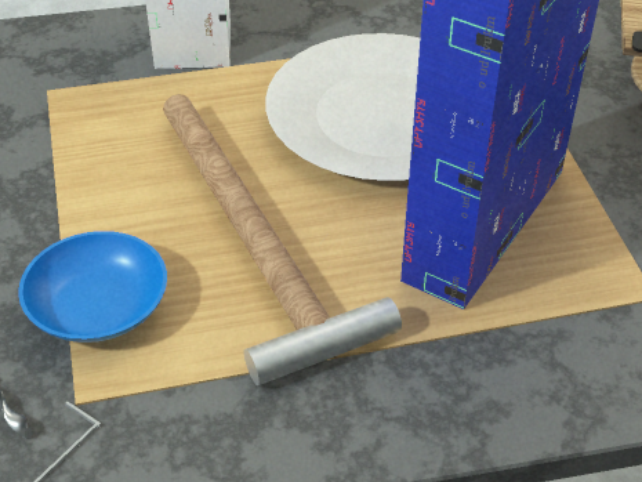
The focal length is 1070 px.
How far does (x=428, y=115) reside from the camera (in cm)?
68.8

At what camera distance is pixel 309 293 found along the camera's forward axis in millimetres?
767

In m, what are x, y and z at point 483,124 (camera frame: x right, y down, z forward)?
(0.101, -0.072, 0.667)

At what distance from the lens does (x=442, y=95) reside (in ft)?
2.203

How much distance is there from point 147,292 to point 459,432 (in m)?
0.250

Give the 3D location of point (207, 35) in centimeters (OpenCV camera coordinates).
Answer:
(-10.2, -18.5, 97.5)

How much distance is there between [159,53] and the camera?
3.236ft

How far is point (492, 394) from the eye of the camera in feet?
2.415

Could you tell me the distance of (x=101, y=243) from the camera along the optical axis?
811 millimetres

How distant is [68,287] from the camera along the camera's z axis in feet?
2.616

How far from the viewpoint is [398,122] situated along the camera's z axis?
93.6cm

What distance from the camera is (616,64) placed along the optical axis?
1007mm

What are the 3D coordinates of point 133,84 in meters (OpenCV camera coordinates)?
(-0.170, -0.141, 0.979)
